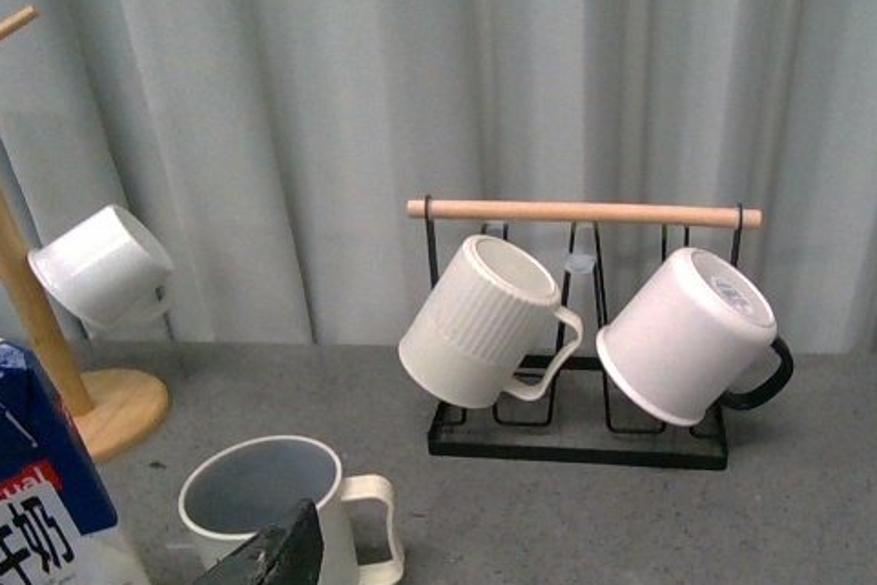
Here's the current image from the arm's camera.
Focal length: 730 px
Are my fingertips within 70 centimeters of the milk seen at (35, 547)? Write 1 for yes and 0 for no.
1
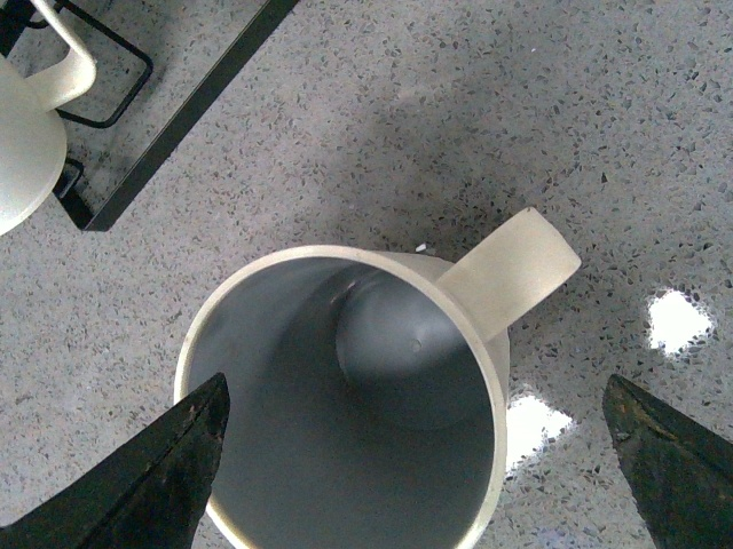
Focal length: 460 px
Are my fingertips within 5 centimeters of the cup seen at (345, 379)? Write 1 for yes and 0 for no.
0
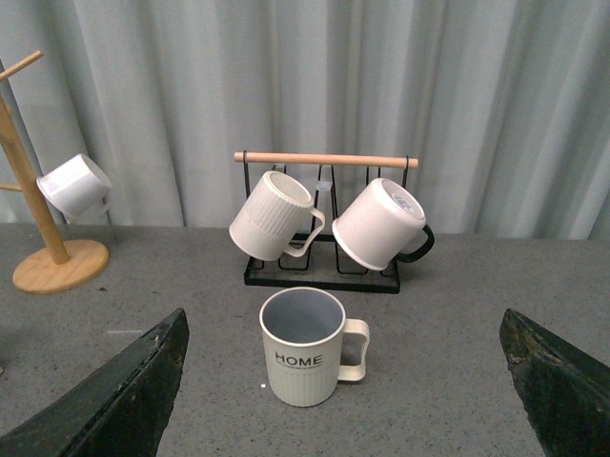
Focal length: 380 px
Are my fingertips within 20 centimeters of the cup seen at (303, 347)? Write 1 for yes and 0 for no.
0
